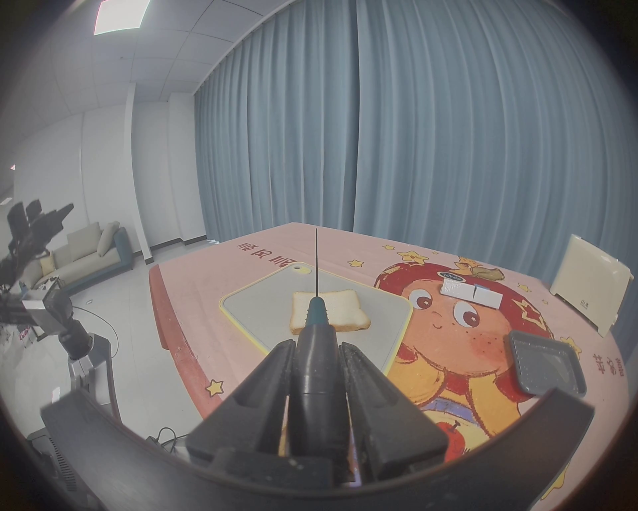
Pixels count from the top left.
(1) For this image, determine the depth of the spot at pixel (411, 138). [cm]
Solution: 77.1 cm or so.
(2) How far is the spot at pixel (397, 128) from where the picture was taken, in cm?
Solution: It's 75.5 cm away.
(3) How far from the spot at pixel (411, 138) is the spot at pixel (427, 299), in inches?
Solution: approx 37.0 in
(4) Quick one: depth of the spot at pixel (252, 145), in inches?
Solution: About 58.5 in from the camera.
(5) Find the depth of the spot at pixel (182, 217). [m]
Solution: Looks like 2.624 m.
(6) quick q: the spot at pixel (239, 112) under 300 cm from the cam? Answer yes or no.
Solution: yes
